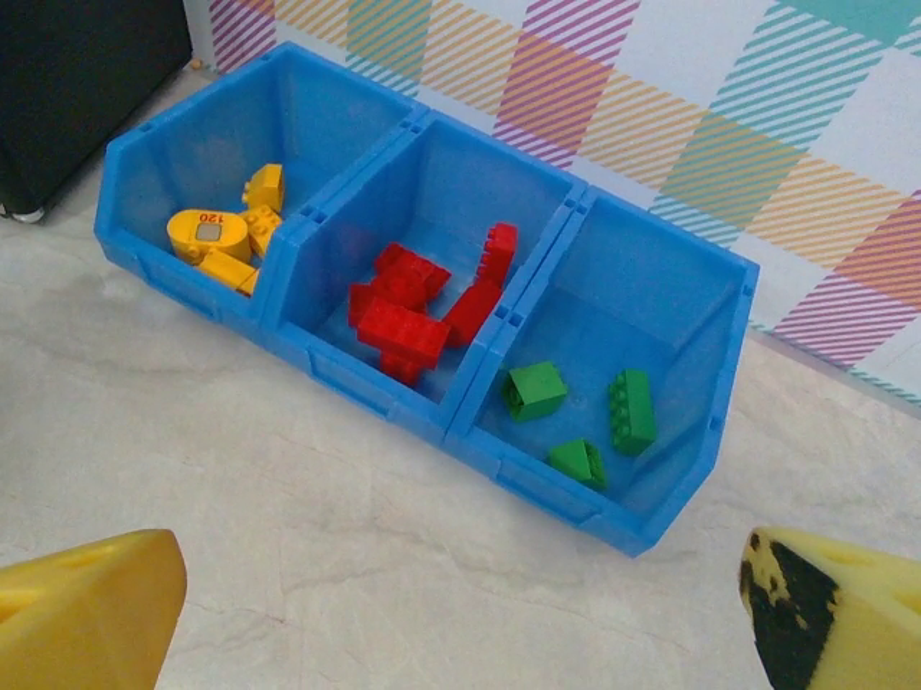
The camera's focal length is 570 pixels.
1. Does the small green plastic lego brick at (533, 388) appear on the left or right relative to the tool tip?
right
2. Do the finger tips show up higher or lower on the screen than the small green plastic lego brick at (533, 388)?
lower
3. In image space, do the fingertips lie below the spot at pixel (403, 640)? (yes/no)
no
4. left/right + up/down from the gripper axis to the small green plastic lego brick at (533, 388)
5.8 cm to the right, 15.0 cm down
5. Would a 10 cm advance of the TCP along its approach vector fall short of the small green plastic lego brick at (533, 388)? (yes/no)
yes
